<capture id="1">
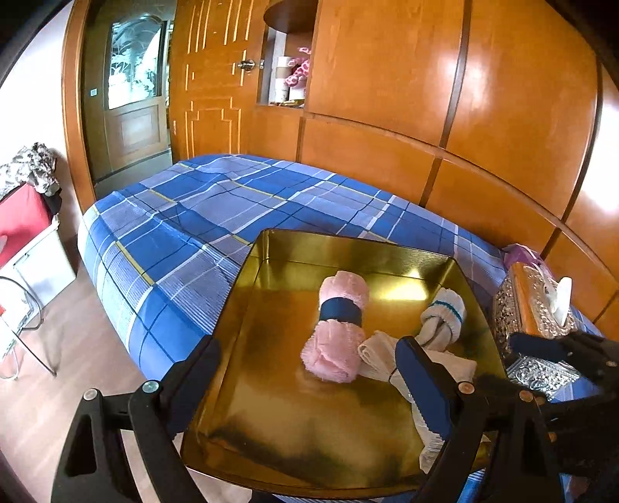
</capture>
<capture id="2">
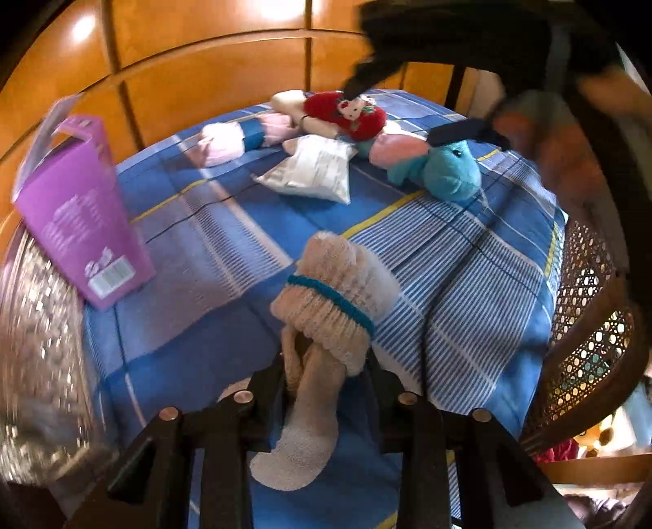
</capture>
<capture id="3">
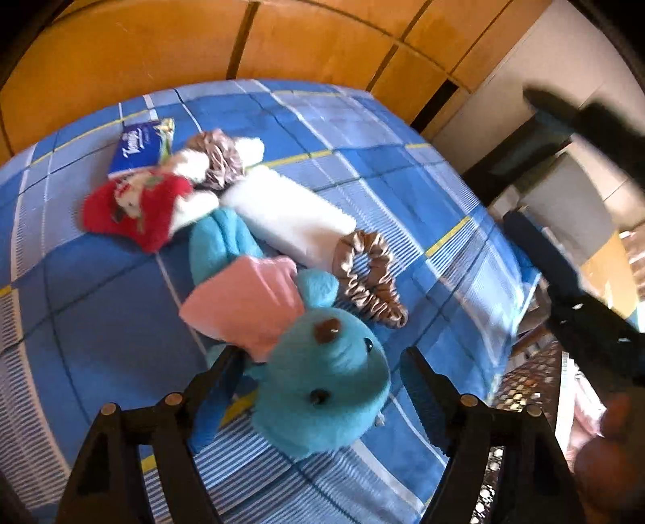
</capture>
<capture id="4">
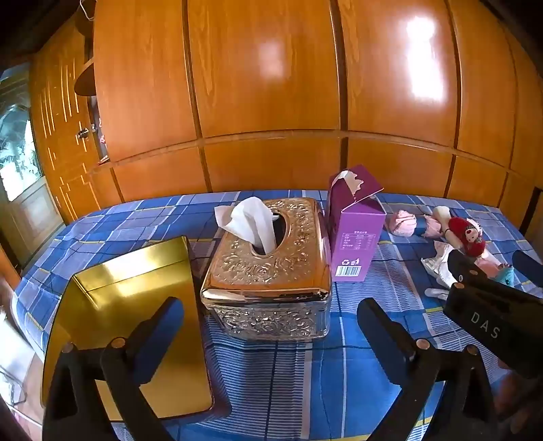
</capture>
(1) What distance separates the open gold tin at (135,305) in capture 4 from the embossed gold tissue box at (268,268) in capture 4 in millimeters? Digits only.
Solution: 253
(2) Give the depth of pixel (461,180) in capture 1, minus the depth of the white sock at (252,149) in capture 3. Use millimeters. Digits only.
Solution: 266
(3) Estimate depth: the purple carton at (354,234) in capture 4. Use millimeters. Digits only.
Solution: 237
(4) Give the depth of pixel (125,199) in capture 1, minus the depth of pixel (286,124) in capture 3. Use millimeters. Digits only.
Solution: 180
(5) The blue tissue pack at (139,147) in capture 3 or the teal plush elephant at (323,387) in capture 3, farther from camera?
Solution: blue tissue pack
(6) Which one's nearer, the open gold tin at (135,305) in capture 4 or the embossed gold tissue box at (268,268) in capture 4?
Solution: embossed gold tissue box
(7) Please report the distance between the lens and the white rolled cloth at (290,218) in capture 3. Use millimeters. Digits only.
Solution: 177
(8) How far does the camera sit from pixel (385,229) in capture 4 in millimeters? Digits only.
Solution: 379
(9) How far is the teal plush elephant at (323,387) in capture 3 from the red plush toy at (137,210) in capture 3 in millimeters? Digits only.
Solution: 147
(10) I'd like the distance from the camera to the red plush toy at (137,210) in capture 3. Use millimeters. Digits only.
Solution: 120
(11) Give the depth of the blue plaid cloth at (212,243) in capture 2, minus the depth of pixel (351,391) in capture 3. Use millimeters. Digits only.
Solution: 85
